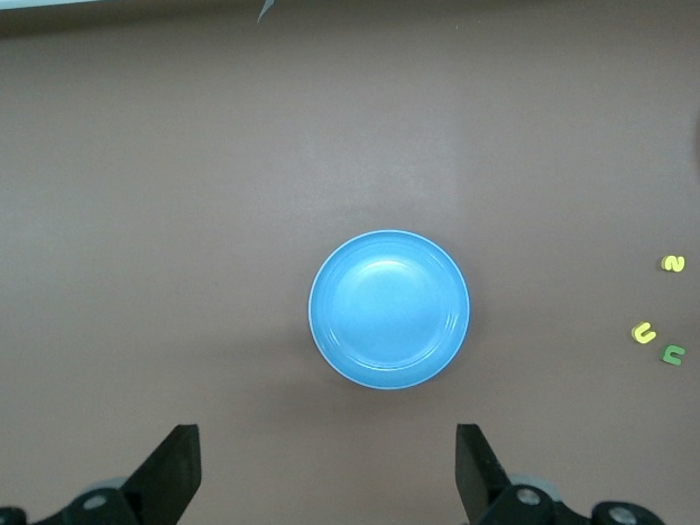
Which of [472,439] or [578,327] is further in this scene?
[578,327]

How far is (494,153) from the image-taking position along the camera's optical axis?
0.544 m

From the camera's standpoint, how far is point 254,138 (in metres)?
0.547

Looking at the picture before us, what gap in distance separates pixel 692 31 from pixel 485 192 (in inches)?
12.67

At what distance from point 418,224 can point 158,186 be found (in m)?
0.332

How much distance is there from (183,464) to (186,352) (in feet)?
1.489

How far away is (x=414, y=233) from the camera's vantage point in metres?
0.551

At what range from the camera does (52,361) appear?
56.1 cm

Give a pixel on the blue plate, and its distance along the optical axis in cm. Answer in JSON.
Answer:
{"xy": [388, 309], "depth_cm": 54.9}

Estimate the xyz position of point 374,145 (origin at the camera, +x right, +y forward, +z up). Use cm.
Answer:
(3.0, 54.6, 14.7)

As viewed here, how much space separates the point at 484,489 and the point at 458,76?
1.728 feet

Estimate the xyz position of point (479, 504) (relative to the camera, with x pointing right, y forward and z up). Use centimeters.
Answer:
(3.7, 12.0, -6.8)

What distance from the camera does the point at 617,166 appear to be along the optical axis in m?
0.543

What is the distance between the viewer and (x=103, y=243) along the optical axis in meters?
0.555

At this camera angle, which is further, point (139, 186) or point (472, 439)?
point (139, 186)

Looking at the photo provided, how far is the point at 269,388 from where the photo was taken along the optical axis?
559mm

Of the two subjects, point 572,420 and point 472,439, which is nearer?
point 472,439

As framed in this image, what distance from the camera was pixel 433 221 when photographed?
0.549 meters
